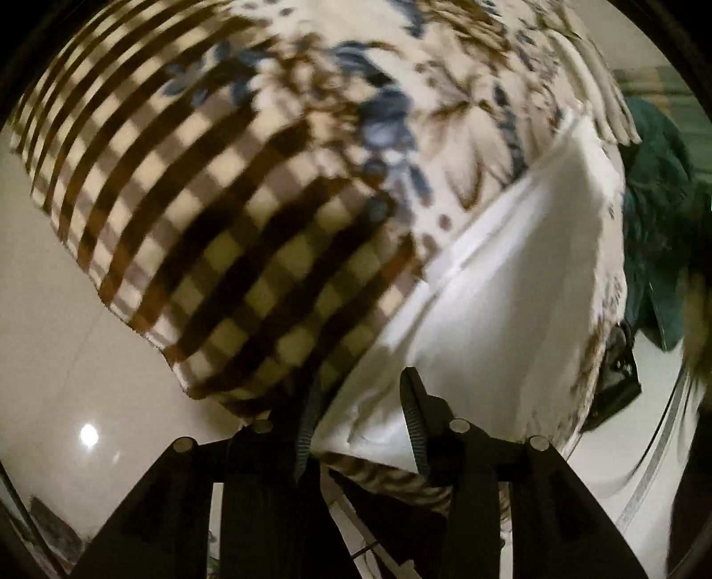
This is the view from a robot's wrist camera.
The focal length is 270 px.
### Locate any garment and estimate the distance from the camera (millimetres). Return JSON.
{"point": [503, 285], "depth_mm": 183}

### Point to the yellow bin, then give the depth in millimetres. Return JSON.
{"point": null, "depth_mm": null}

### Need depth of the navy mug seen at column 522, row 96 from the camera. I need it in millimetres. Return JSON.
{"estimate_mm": null}

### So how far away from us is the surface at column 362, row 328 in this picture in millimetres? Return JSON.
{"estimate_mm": 164}

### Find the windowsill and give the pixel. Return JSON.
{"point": null}

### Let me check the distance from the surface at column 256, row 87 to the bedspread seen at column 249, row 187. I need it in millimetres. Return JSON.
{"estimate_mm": 62}

